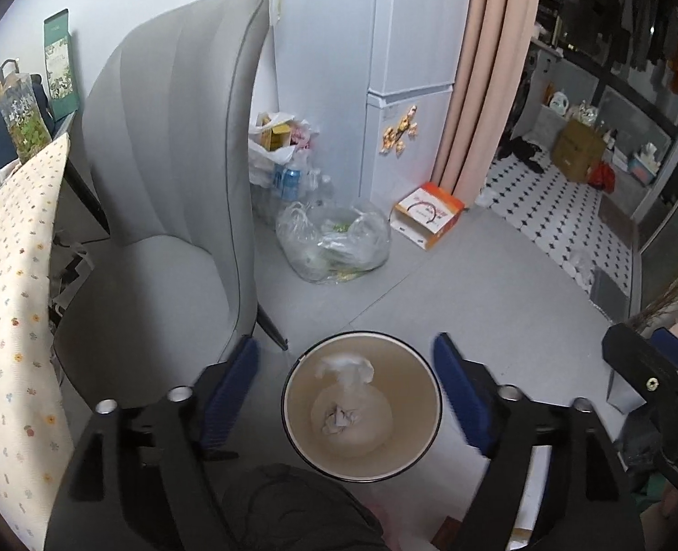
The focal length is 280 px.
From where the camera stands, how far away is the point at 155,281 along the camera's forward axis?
0.457 metres

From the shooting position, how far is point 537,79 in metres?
1.227

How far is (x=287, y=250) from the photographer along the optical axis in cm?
89.8

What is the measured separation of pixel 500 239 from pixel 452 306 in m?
0.480

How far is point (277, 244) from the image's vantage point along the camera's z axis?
3.512ft

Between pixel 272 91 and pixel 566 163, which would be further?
pixel 566 163

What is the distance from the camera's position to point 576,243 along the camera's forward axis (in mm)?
1166

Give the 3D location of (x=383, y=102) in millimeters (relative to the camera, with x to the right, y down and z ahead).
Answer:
(120, -467, 653)

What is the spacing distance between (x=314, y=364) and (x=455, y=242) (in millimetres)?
897

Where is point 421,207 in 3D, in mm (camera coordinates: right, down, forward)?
(331, -272, 1073)

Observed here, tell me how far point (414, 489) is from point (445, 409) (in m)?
0.265

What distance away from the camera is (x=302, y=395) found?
47.2 cm

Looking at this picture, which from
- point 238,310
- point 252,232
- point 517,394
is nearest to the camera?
point 517,394

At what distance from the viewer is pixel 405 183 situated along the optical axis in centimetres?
104.8

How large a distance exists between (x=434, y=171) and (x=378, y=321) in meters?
0.726

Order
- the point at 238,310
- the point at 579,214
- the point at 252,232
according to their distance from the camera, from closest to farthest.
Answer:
the point at 252,232, the point at 238,310, the point at 579,214

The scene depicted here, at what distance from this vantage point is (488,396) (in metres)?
0.074

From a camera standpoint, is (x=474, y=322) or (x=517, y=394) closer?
(x=517, y=394)

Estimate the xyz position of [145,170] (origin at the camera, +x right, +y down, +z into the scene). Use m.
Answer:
(-0.373, -0.196, 0.419)

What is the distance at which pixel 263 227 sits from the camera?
1117 mm

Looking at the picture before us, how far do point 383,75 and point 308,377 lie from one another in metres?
0.722

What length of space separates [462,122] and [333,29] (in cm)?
60.6

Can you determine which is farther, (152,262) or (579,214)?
(579,214)
